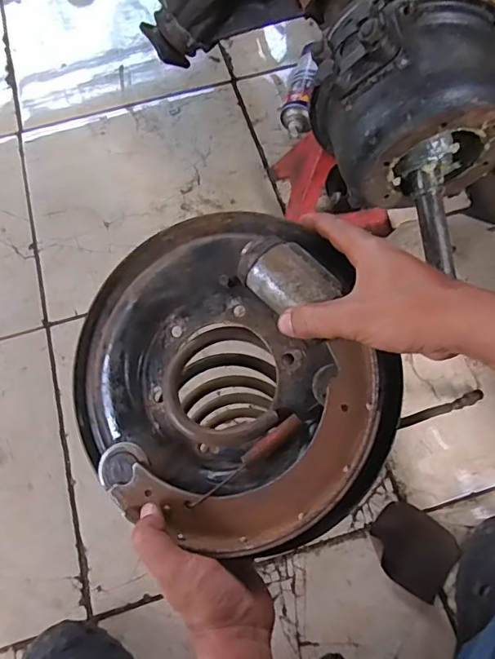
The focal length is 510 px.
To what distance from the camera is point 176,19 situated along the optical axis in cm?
74.0

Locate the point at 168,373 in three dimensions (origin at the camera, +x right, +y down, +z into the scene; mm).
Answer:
(-64, 36, 416)

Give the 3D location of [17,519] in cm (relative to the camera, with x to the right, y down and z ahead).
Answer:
(-29.8, 24.7, 66.0)

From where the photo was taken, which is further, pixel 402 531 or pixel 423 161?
pixel 402 531

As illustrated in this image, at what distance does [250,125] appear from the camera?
918mm

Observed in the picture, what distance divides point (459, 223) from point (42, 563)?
0.768m

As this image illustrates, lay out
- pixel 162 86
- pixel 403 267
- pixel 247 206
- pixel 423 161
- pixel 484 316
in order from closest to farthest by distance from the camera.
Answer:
pixel 484 316 → pixel 403 267 → pixel 423 161 → pixel 247 206 → pixel 162 86

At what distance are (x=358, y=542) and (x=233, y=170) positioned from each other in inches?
24.07

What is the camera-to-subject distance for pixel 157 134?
0.909 m

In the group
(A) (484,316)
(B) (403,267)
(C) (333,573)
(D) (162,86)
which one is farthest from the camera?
(D) (162,86)

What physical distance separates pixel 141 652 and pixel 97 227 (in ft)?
2.008

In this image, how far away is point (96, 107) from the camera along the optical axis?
37.26 inches

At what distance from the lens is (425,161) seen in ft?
1.590

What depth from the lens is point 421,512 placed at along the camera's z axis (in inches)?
25.38

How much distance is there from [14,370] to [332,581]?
0.522 m

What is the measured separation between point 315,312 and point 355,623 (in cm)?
45.8

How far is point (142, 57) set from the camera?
3.210 ft

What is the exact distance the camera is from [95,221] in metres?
0.844

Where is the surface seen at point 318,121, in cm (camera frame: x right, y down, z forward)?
(7.4, -21.7, 53.1)

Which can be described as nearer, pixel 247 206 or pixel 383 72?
pixel 383 72

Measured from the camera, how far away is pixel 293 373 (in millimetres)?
403

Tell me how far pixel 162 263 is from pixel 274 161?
506 mm

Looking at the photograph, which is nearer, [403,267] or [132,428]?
[403,267]
